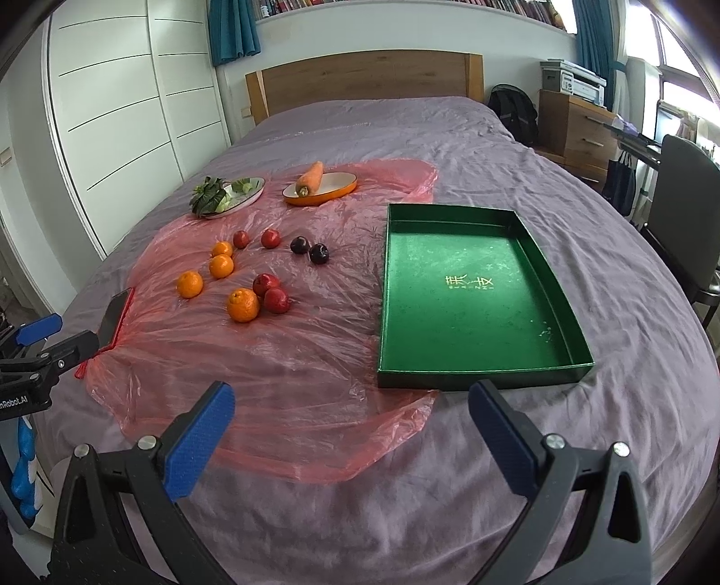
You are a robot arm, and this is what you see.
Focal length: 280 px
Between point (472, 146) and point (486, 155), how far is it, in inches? approximately 4.9 in
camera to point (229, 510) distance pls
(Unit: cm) approximately 17.0 cm
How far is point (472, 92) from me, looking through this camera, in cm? approximately 125.8 cm
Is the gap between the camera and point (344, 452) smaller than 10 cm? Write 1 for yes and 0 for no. 0
